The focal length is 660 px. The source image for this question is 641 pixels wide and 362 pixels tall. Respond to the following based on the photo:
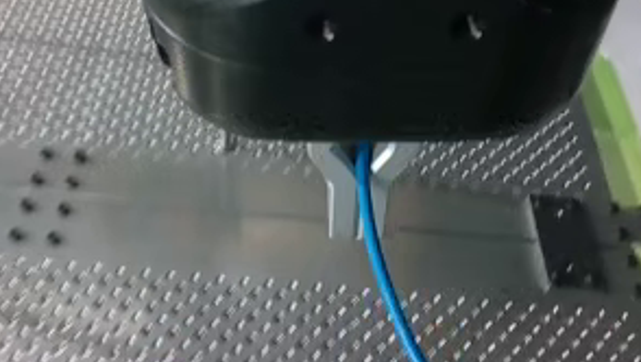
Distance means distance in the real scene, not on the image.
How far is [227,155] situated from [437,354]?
0.854 ft

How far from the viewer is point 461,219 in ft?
1.996

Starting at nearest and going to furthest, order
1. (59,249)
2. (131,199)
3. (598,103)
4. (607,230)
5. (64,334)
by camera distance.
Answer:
(64,334)
(59,249)
(131,199)
(607,230)
(598,103)

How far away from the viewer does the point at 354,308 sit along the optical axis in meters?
0.539

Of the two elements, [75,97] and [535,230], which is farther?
[75,97]

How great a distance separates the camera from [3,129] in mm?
610

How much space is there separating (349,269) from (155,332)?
0.167 meters

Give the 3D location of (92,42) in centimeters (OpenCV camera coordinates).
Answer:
(-24.0, -14.6, 69.6)

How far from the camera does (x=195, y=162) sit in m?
0.613

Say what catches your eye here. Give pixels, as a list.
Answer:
- thin blue cable [393,306]

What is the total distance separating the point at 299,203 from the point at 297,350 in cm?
14.0

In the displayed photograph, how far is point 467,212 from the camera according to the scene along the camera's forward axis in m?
0.614

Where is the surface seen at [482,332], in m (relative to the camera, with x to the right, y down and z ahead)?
(0.132, 0.123, 0.540)

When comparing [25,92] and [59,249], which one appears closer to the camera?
[59,249]

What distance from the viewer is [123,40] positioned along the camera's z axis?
0.704 meters

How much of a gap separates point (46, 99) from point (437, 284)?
0.408 meters

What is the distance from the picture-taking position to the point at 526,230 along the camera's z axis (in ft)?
1.997

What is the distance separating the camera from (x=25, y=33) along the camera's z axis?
0.692m
